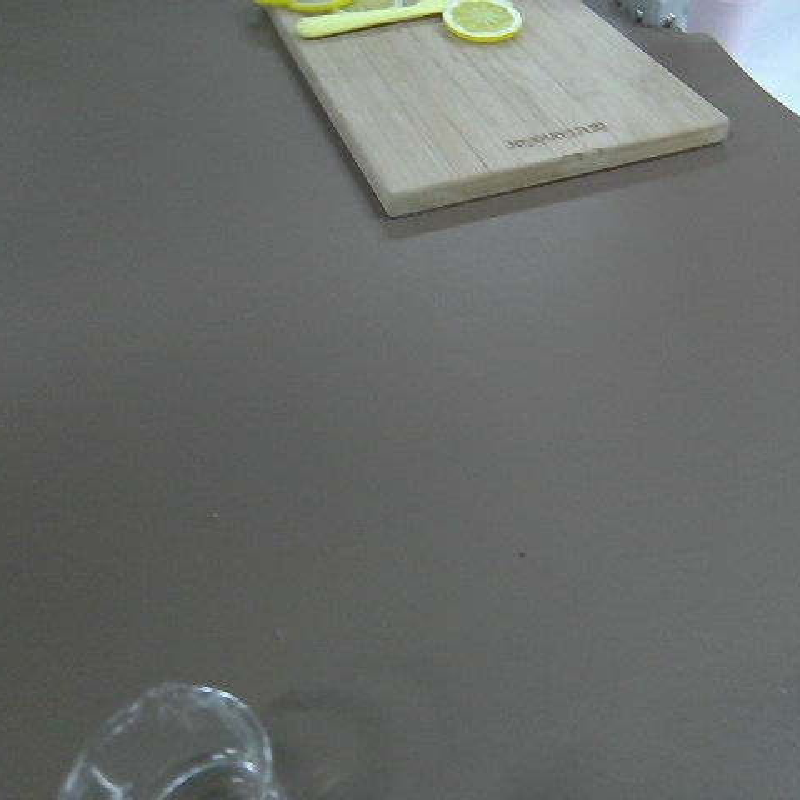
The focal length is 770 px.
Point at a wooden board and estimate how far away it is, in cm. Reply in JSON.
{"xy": [449, 120], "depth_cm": 49.5}
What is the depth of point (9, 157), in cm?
47.5
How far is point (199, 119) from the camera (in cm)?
51.5
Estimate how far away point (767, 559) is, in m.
0.308
